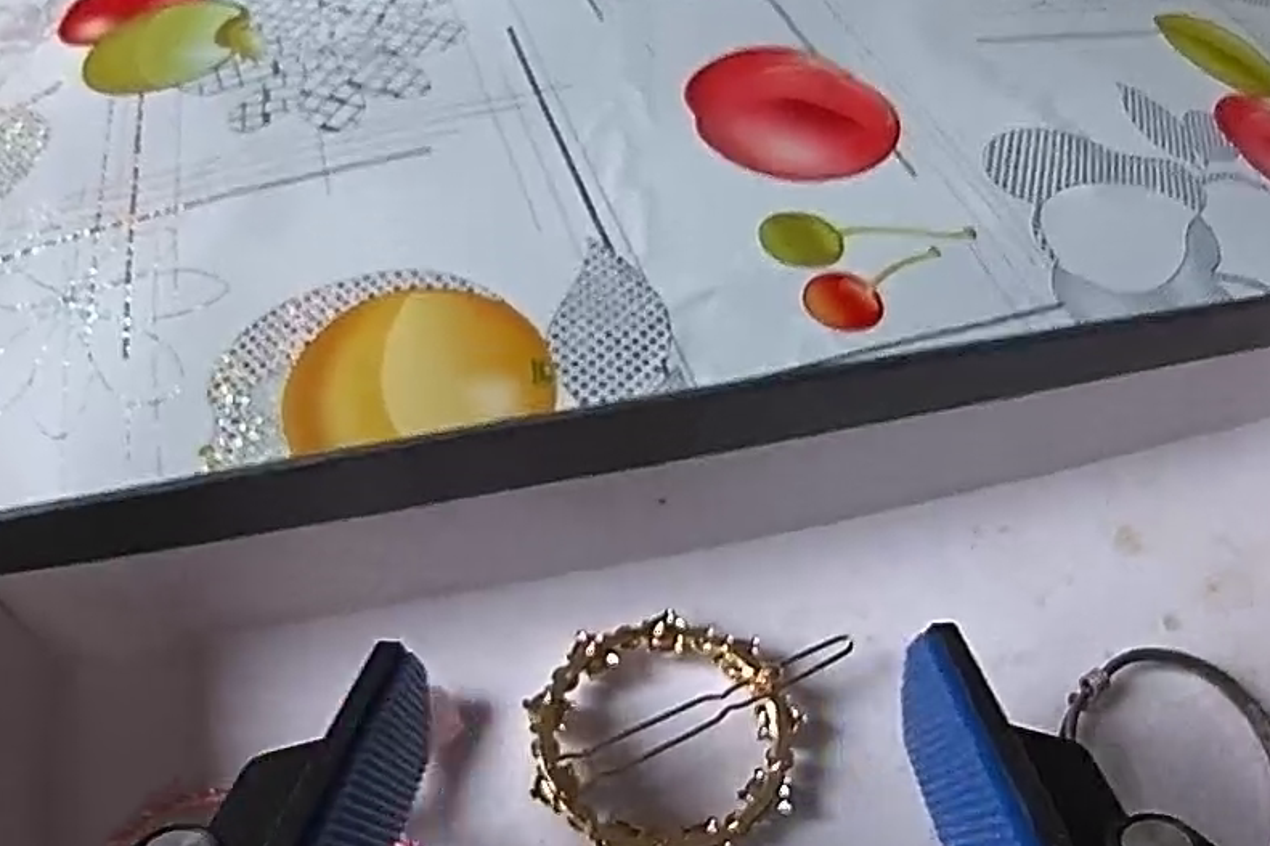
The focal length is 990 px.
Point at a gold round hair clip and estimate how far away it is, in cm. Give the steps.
Location: (753, 679)
Endpoints: (529, 722), (796, 760)
Apparent size = √((796 − 529)² + (760 − 722)²) = 270 px
Real size ≈ 3.9 cm
Distance from the camera = focal length × real size ÷ apparent size = 990 × 3.9 ÷ 270 = 14.3 cm
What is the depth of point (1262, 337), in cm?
16.3
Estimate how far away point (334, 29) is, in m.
0.258
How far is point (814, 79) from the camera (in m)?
0.254
